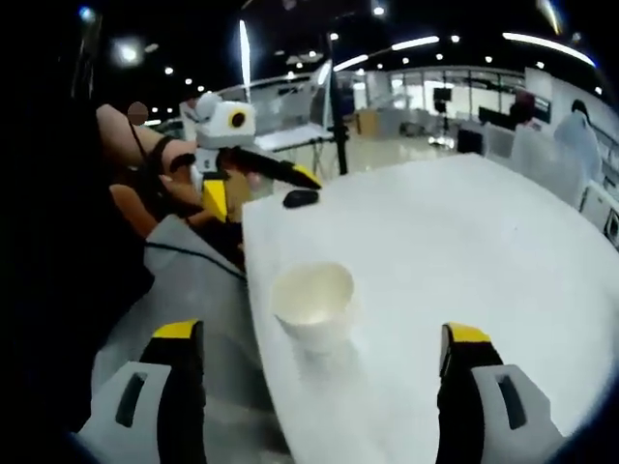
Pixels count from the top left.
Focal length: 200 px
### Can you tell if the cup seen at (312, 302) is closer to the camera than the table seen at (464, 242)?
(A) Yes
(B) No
(A) Yes

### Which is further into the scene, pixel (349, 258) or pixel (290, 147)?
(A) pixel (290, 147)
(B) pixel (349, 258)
(A) pixel (290, 147)

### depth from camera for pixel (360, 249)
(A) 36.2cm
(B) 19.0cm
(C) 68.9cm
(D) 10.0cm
(A) 36.2cm

